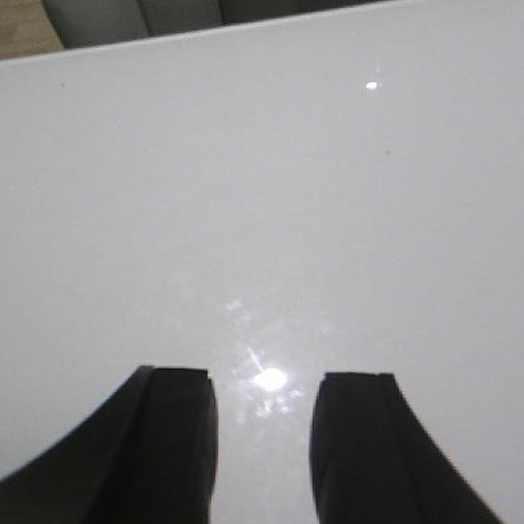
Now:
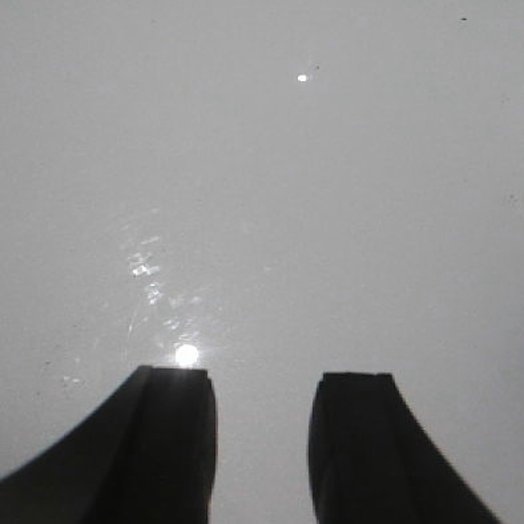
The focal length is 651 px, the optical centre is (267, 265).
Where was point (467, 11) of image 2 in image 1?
out of view
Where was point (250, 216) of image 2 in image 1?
[331, 319]
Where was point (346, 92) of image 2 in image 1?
[416, 176]
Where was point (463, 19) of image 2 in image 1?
out of view
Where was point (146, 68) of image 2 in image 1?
[220, 168]
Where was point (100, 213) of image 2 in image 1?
[188, 326]
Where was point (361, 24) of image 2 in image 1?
[426, 99]
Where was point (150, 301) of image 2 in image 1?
[241, 417]
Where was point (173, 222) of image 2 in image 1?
[257, 331]
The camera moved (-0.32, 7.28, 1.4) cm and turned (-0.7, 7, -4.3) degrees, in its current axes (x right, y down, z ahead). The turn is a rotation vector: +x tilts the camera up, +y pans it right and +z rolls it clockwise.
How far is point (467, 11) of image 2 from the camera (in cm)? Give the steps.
Same point in image 1: out of view, so can't triangulate
Depth by eye: about 64.4 cm
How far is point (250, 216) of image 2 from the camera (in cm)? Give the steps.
Same point in image 1: (331, 319)
Lens distortion: small
Corrected for the turn = (331, 319) rotated by (0.7, -7, 4.3) degrees = (247, 312)
Shift in y = 312 - 216 = 96 px
Pixels from centre = 312 - 265 = 47 px
Depth = (focal length * move down - pixels from centre * move ahead) / shift = (651 * 7.28 - 47 * 1.4) / 96 = (4739.28 - 65.8) / 96 = 4673.48 / 96 = 48.7 cm
